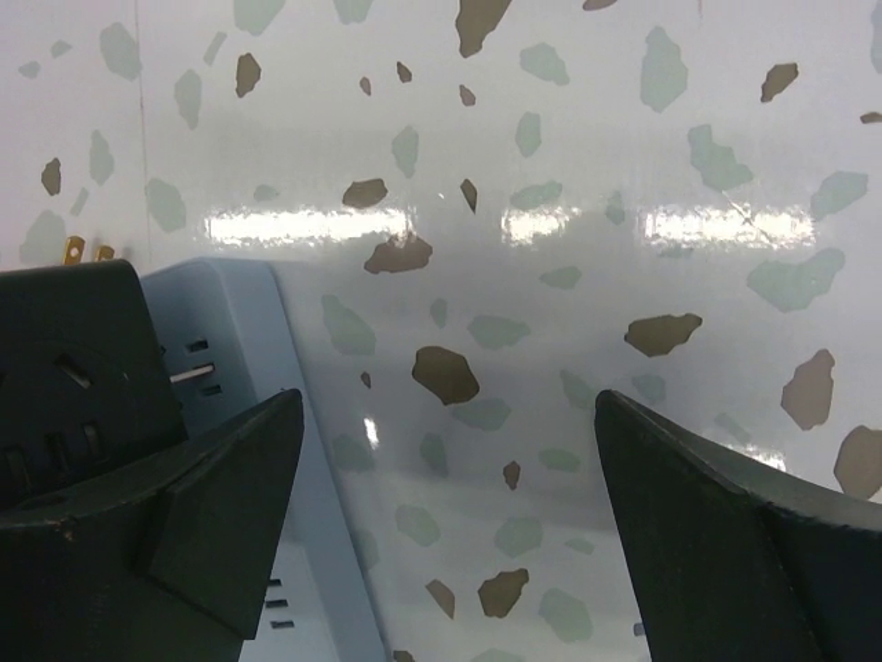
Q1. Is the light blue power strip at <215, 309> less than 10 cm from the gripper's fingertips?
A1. yes

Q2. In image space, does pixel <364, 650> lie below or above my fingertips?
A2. below

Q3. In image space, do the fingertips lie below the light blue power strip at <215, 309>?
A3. yes

